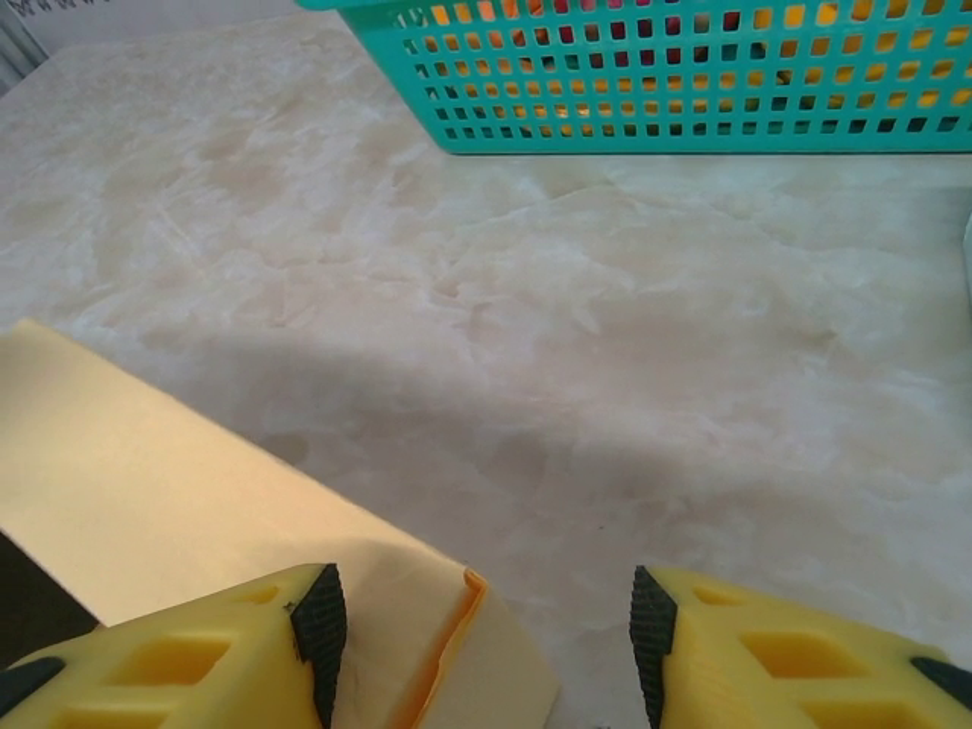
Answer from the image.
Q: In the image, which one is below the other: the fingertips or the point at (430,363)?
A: The fingertips
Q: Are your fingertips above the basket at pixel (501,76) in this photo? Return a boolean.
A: False
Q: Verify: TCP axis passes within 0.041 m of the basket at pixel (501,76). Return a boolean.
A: False
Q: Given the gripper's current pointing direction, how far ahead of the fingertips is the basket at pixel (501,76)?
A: Roughly 23.7 cm
